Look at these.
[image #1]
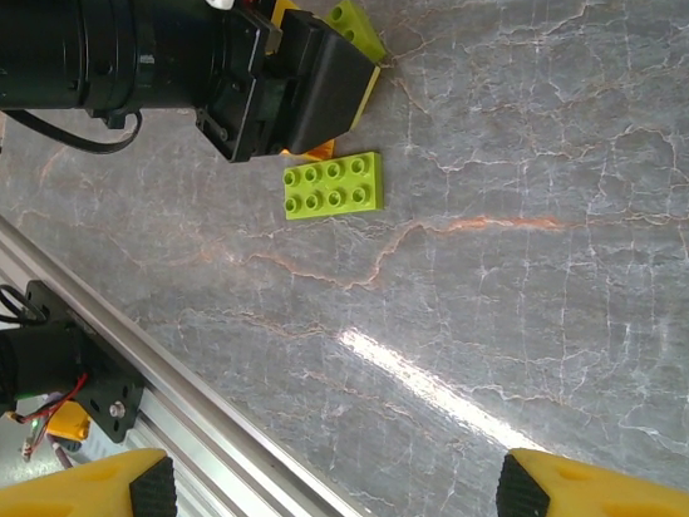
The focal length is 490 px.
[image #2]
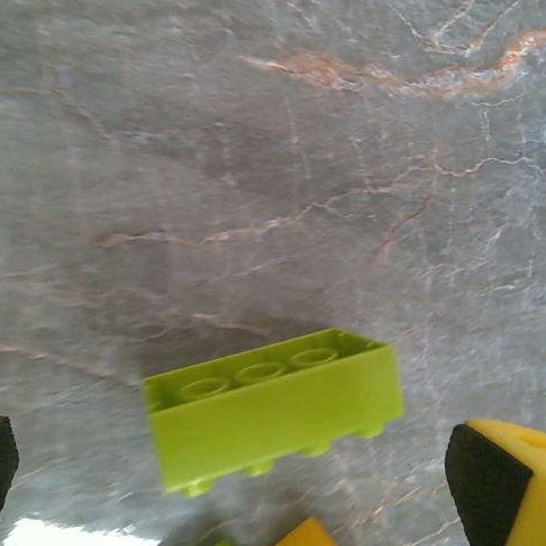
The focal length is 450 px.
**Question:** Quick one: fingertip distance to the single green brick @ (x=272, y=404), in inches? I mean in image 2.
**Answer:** That's about 0.7 inches.

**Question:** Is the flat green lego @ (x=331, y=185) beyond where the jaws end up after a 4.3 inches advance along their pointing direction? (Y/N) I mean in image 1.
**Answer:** Y

